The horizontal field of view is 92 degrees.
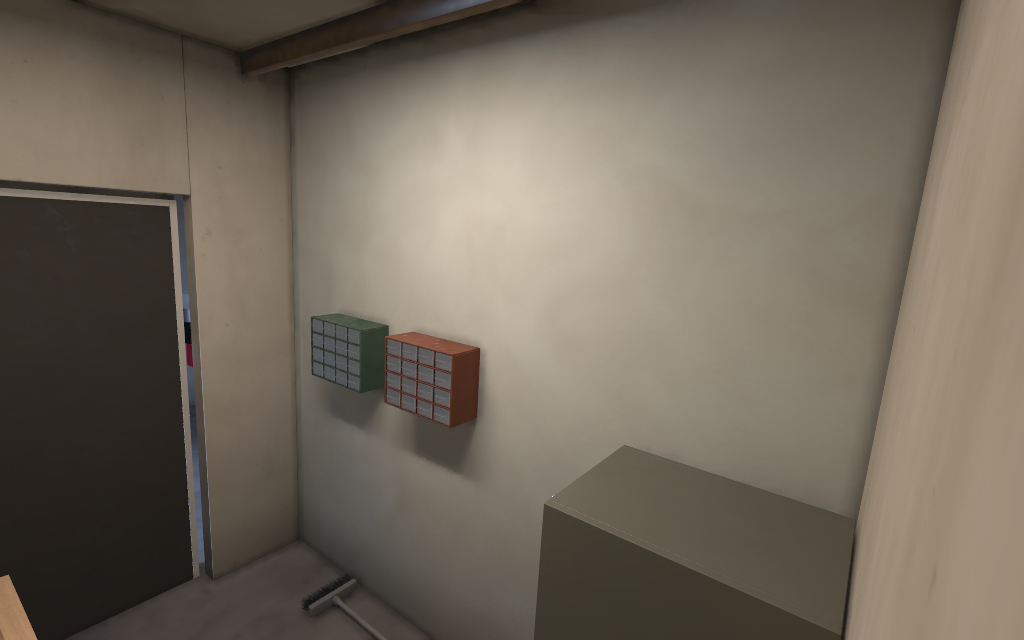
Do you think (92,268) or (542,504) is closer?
(542,504)

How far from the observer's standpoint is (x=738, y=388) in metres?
1.426

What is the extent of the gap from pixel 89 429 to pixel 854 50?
10.313 feet

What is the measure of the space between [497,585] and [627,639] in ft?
3.624

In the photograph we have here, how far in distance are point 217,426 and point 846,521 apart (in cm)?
273.5

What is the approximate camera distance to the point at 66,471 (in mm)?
2200

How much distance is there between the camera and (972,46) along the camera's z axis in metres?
0.584

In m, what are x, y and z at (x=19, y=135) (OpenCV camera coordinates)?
(-1.843, -0.691, 1.854)

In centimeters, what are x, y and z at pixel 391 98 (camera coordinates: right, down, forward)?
(-52.6, -96.7, 216.3)

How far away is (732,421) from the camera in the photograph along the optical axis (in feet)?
4.745

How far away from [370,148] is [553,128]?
39.22 inches

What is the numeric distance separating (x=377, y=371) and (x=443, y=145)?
1063 mm

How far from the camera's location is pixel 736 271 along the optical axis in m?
1.395

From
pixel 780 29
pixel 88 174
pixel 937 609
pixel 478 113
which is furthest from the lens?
pixel 88 174

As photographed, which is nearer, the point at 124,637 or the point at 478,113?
the point at 478,113

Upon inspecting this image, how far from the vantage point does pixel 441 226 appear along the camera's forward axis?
206.5 centimetres

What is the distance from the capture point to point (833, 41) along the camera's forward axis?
3.957ft

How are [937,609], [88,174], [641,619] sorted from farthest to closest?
[88,174]
[641,619]
[937,609]

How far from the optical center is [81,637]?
7.558ft

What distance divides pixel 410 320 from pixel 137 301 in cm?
129.4

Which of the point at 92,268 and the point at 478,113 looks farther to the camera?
the point at 92,268

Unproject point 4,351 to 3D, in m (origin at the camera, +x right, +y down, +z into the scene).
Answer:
(-2.032, 0.126, 1.984)

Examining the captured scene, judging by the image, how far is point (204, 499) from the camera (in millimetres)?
2645
